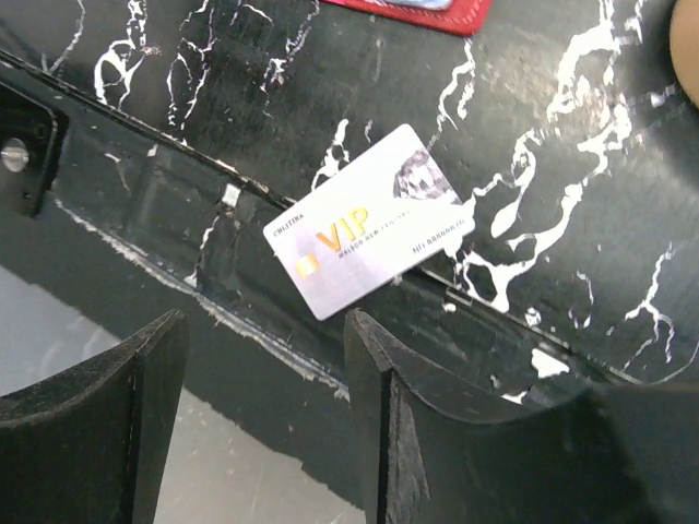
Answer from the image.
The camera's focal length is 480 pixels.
Question: To push the pale credit card at pixel (381, 217) away from the gripper, which side of it should your hand go on, left or right, as seen from the camera?
A. right
B. left
Answer: B. left

Question: Is it false that the red wallet sits right of the photo's centre?
A. yes
B. no
Answer: B. no

Question: Taking min over x of the image's centre point and the red wallet, which would be picked, the object or the centre?
A. the centre
B. the object
Answer: A. the centre

